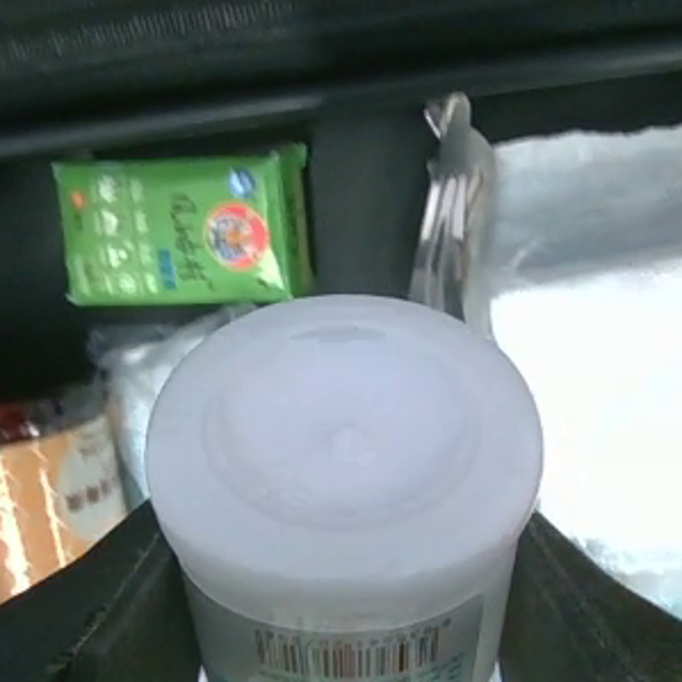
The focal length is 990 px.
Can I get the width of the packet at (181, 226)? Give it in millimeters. 33 millimeters
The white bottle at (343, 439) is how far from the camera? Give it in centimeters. 11.3 centimeters
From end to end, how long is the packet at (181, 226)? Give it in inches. 2.2 inches
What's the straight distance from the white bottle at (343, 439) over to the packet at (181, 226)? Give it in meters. 0.127 meters
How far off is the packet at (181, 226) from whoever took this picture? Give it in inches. 8.9 inches
